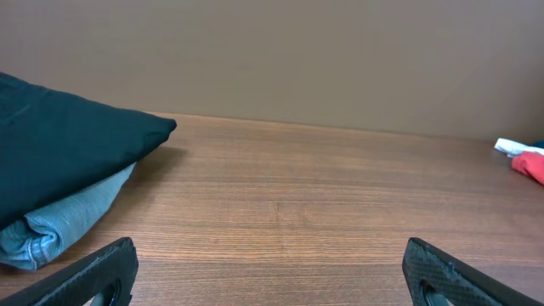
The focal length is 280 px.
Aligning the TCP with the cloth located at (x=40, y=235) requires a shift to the left.
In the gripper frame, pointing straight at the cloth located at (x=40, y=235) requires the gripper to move down.
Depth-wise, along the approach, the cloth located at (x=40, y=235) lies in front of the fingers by 4.5in.
